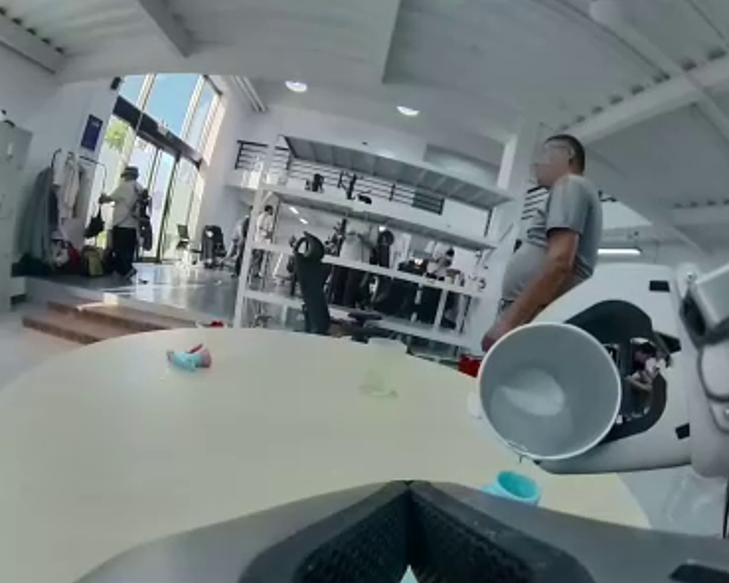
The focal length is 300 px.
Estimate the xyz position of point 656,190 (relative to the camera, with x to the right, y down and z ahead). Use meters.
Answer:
(3.402, -1.365, 2.564)

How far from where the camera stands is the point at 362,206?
216.6cm

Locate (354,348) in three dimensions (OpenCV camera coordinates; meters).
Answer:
(-0.030, 0.167, 0.861)

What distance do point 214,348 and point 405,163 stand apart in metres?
2.004

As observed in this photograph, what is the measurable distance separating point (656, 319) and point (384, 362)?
1.493ft

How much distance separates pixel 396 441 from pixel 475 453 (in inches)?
4.82

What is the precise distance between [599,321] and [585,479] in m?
0.365

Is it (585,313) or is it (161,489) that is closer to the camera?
(585,313)

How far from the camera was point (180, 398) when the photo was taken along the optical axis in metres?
0.386

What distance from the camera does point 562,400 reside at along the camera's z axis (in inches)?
5.95

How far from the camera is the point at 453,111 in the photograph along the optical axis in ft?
8.463

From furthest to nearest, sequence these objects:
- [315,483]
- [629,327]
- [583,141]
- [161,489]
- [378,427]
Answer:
1. [583,141]
2. [378,427]
3. [315,483]
4. [161,489]
5. [629,327]

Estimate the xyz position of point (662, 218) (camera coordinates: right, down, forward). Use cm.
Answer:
(375.3, -111.1, 275.3)

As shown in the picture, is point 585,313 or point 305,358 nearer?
point 585,313

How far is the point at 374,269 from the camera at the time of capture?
2232 millimetres

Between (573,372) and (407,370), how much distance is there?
62.5cm

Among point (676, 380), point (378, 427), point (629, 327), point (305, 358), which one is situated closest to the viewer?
point (676, 380)

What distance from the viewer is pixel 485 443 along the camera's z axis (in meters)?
0.414

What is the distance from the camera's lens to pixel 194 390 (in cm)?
42.1

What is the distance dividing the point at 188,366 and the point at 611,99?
314.2cm

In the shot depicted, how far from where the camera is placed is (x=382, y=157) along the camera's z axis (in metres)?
2.186

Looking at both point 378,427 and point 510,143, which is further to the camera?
point 510,143

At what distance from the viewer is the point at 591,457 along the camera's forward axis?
0.119 meters
